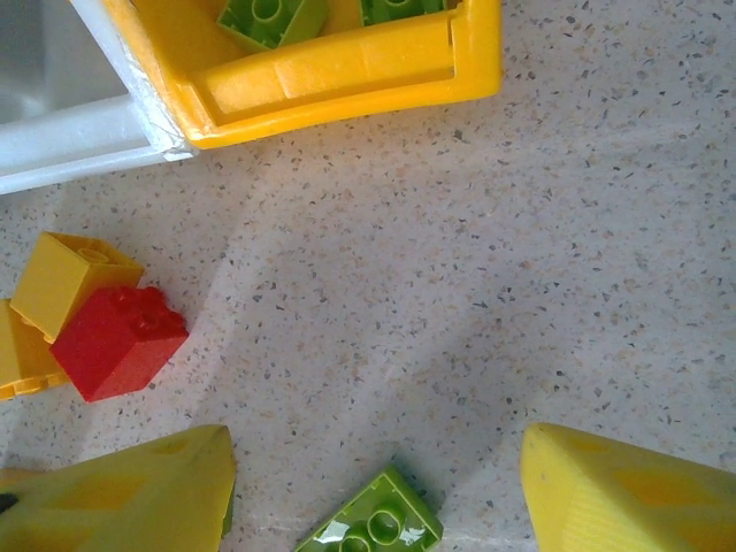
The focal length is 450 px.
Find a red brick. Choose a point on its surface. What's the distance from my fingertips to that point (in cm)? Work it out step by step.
Where the fingertips would meet: at (376, 447), depth ≈ 9.3 cm
Red brick: at (115, 339), depth ≈ 18.4 cm
Ahead = object depth − fingertip depth = 18.4 − 9.3 = 9.1 cm
Right of the fingertips ≈ -10.6 cm
Down from the fingertips ≈ -1.0 cm
Total distance = √(ahead² + right² + down²) = √(9.1² + (-10.6)² + (-1.0)²) = 14.0 cm
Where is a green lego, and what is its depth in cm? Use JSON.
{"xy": [374, 529], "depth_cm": 17.1}
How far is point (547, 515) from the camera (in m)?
0.081
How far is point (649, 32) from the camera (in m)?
0.162
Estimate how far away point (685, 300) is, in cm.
15.6
